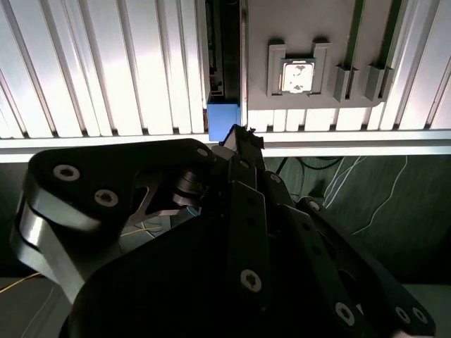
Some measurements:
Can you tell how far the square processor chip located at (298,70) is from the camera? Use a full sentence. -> The square processor chip located at (298,70) is at a depth of 30 centimetres.
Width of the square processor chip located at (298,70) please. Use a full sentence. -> The real-world width of the square processor chip located at (298,70) is close to 3 centimetres.
